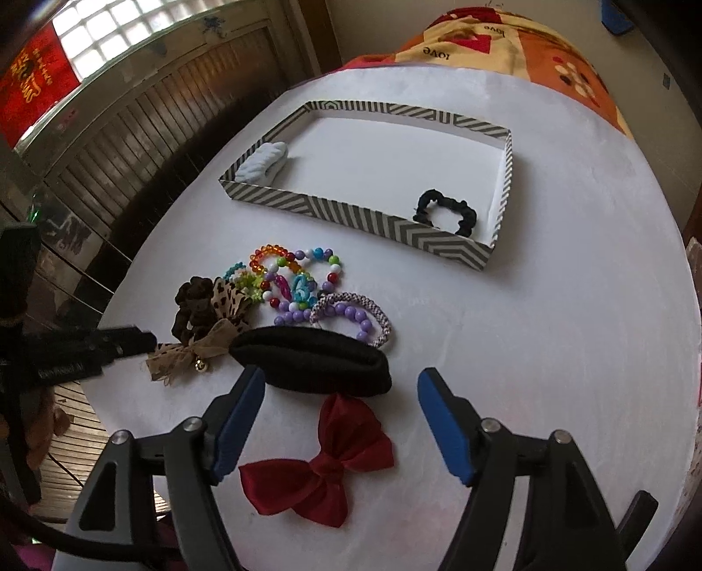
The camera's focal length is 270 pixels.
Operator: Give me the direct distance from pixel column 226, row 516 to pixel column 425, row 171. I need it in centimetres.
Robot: About 41.0cm
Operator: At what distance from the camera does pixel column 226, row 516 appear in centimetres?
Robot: About 15.9cm
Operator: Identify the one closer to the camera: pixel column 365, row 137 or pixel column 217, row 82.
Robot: Pixel column 365, row 137
